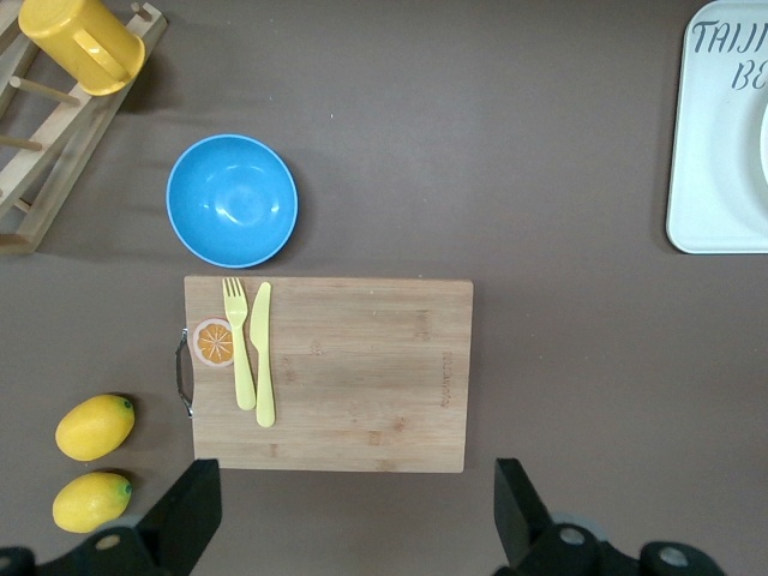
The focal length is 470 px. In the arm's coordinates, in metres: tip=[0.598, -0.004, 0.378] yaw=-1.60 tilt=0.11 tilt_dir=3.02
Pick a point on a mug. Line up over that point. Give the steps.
Mug: at (78, 33)
Spot straight below the gripper: (381, 283)
Error right in the picture ≈ -0.252 m
Error up in the picture ≈ 0.240 m
Picture right, in the arm's axes = (cos(yaw), sin(yaw)) = (cos(-1.60), sin(-1.60)) = (-0.029, -1.000)
Picture up, in the arm's axes = (-sin(yaw), cos(yaw)) = (1.000, -0.029)
Move = error right × picture right + error up × picture up = -0.252 × (-0.029, -1.000) + 0.240 × (1.000, -0.029) = (0.247, 0.245) m
Goal = tip + move = (0.598, -0.004) + (0.247, 0.245) = (0.845, 0.241) m
Length of the move = √(0.247² + 0.245²) = 0.348 m
Lined up before moving (within 0.02 m)? 0.348 ≥ 0.02, so no
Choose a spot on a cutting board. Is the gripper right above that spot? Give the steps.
Cutting board: at (369, 357)
Spot straight below the gripper: (381, 283)
Error right in the picture ≈ -0.017 m
Error up in the picture ≈ -0.086 m
Picture right, in the arm's axes = (cos(yaw), sin(yaw)) = (cos(-1.60), sin(-1.60)) = (-0.029, -1.000)
Picture up, in the arm's axes = (-sin(yaw), cos(yaw)) = (1.000, -0.029)
Move = error right × picture right + error up × picture up = -0.017 × (-0.029, -1.000) + (-0.086) × (1.000, -0.029) = (-0.086, 0.019) m
Goal = tip + move = (0.598, -0.004) + (-0.086, 0.019) = (0.512, 0.015) m
Length of the move = √((-0.086)² + 0.019²) = 0.088 m
Lined up (within 0.02 m)? 0.088 ≥ 0.02, so no
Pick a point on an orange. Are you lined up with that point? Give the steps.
Orange: at (211, 339)
Spot straight below the gripper: (381, 283)
Error right in the picture ≈ -0.196 m
Error up in the picture ≈ -0.059 m
Picture right, in the arm's axes = (cos(yaw), sin(yaw)) = (cos(-1.60), sin(-1.60)) = (-0.029, -1.000)
Picture up, in the arm's axes = (-sin(yaw), cos(yaw)) = (1.000, -0.029)
Move = error right × picture right + error up × picture up = -0.196 × (-0.029, -1.000) + (-0.059) × (1.000, -0.029) = (-0.053, 0.198) m
Goal = tip + move = (0.598, -0.004) + (-0.053, 0.198) = (0.545, 0.194) m
Length of the move = √((-0.053)² + 0.198²) = 0.205 m
Lined up (within 0.02 m)? 0.205 ≥ 0.02, so no
